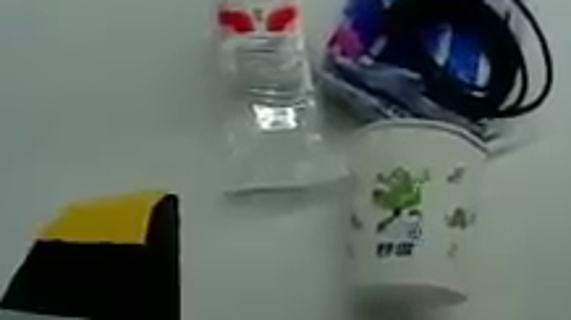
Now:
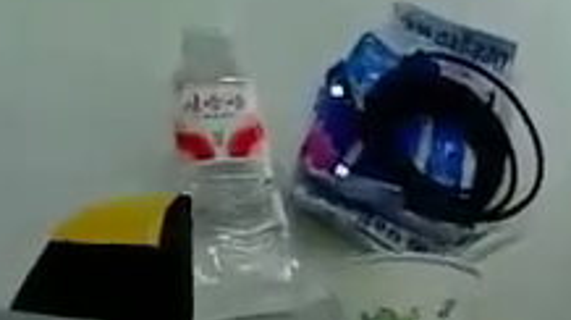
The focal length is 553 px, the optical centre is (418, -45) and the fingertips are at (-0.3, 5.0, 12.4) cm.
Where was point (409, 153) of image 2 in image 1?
[430, 52]
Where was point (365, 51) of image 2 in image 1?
out of view
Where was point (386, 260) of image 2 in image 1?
[401, 126]
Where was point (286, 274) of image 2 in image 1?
[311, 142]
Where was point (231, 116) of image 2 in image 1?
out of view
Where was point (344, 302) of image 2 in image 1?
[361, 173]
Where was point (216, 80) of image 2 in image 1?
out of view
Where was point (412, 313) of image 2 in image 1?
[423, 174]
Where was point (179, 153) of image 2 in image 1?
[221, 30]
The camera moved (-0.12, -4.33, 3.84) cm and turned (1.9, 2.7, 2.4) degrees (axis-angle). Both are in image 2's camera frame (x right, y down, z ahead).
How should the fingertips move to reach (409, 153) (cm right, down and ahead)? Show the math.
Same point in image 1: (430, 52)
Lens distortion: too large to triangulate
Estimated depth ≈ 31.4 cm
Right of the camera ≈ -0.5 cm
Down from the camera ≈ 11.8 cm
From the fingertips = (right, down, depth) − fingertips = (-0.5, 11.8, 31.4) − (-0.3, 5.0, 12.4) = (-0.2, 6.8, 19.0) cm
If I closed now, would that point be between the fingertips? no
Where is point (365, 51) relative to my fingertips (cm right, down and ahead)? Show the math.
Same point in image 1: out of view, so can't triangulate
Estimated depth ≈ 37.4 cm
Right of the camera = (x − centre x) × depth / focal length = (365 − 418) × 37.4 / 553 = -3.6 cm
Down from the camera = (y − centre y) × depth / focal length = (51 − (-45)) × 37.4 / 553 = 6.5 cm
From the fingertips = (right, down, depth) − fingertips = (-3.6, 6.5, 37.4) − (-0.3, 5.0, 12.4) = (-3.3, 1.5, 25.0) cm
If I closed now, would that point be between the fingertips? no
